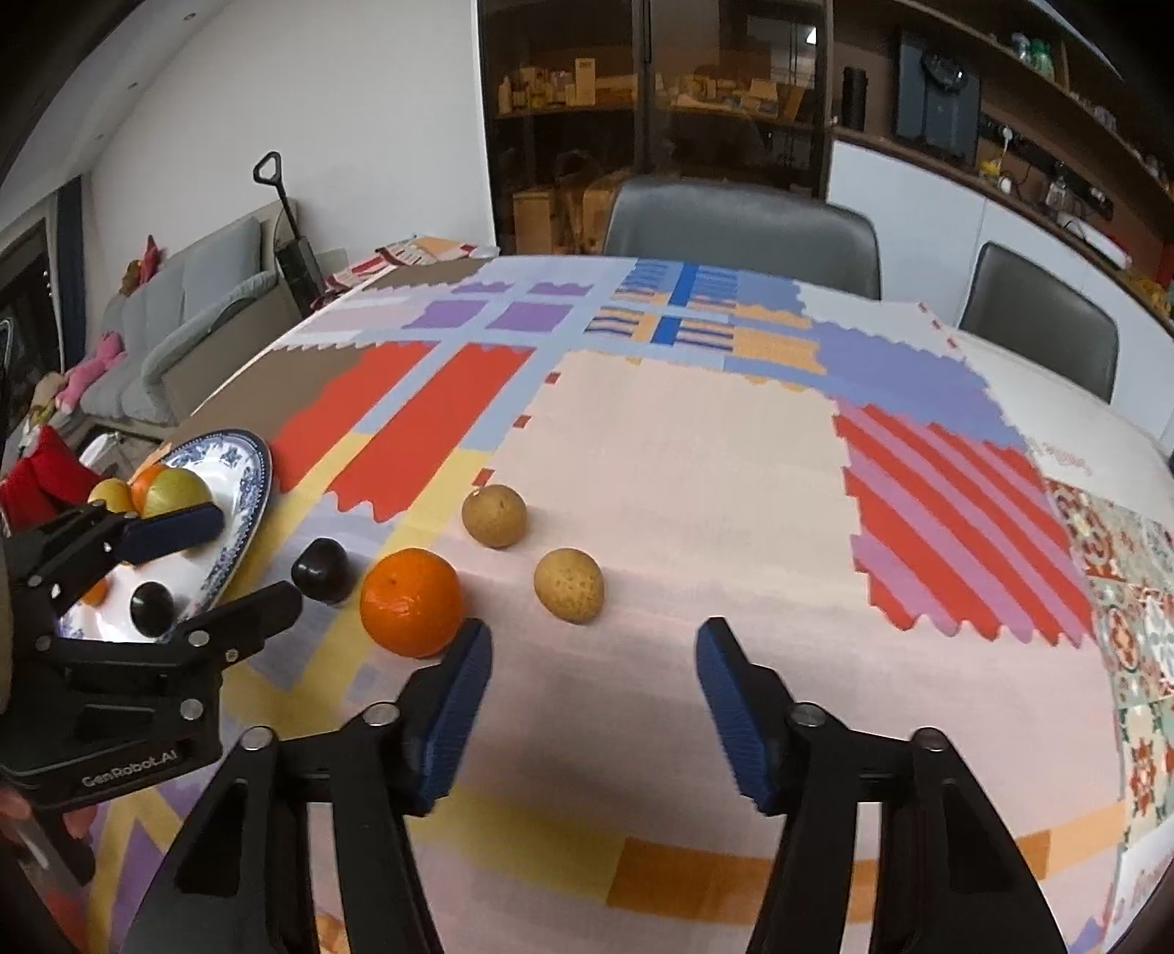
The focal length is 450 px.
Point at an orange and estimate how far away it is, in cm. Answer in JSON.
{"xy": [409, 601], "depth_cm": 13.7}
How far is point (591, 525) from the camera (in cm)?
20.1
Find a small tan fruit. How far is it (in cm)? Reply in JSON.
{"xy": [569, 581], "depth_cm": 15.6}
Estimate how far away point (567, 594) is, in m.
0.155
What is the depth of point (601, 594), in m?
0.160
